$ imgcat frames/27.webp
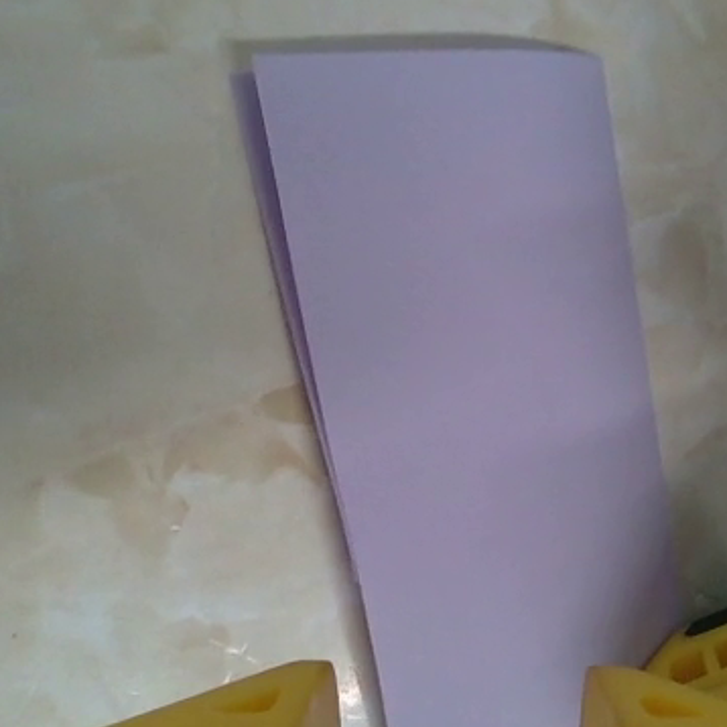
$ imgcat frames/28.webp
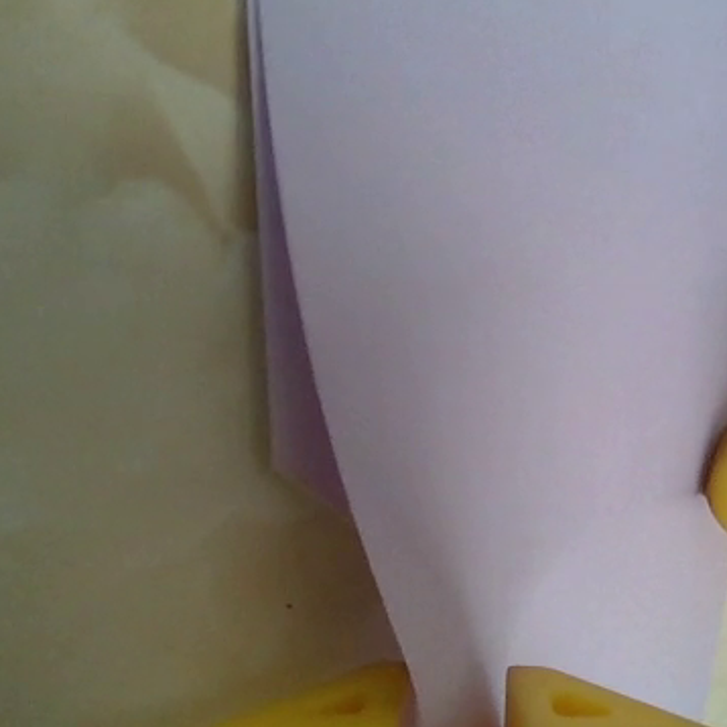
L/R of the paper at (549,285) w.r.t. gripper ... Right.
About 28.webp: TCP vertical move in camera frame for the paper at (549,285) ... Up.
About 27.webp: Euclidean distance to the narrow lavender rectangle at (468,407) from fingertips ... 9.6 cm.
